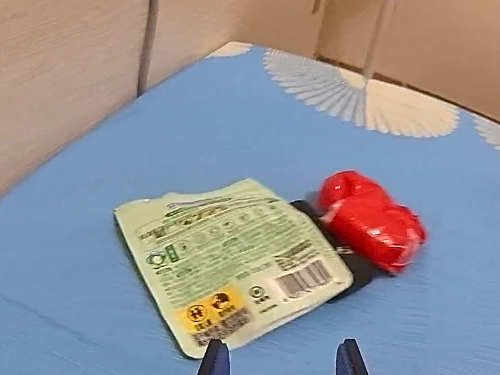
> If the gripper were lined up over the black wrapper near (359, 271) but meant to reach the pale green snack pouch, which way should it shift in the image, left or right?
left
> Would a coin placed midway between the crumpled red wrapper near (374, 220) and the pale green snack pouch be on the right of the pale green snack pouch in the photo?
yes
